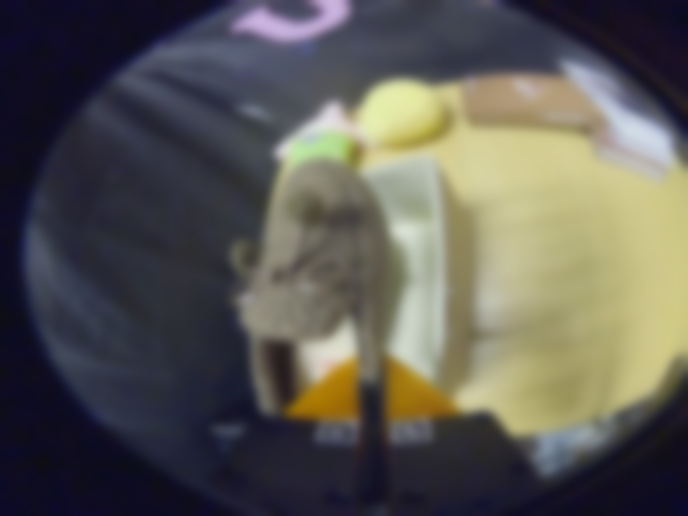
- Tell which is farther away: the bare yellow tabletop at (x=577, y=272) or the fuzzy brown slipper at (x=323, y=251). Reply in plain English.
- Farther: the bare yellow tabletop
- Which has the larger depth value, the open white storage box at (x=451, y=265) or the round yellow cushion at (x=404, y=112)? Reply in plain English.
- The more distant is the round yellow cushion.
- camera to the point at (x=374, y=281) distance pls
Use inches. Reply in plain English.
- I'd say 4.7 inches.
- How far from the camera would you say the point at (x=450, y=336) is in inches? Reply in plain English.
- 5.8 inches from the camera.
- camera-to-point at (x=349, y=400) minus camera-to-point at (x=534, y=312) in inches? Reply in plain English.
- Around -5.1 inches, I think.
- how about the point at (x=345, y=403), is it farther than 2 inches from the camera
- yes
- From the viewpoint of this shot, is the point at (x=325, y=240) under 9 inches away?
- yes
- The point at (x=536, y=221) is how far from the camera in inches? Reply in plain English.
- Depth: 9.3 inches.
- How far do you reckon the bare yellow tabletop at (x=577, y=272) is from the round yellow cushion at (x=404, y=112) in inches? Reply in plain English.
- They're about 14.9 inches apart.
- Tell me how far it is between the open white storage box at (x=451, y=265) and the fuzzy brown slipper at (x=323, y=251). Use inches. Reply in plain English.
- Around 3.9 inches, point to point.
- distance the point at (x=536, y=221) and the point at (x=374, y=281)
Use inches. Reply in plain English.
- Roughly 10.9 inches in a straight line.
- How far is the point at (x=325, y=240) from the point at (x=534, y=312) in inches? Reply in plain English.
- I get 10.9 inches.
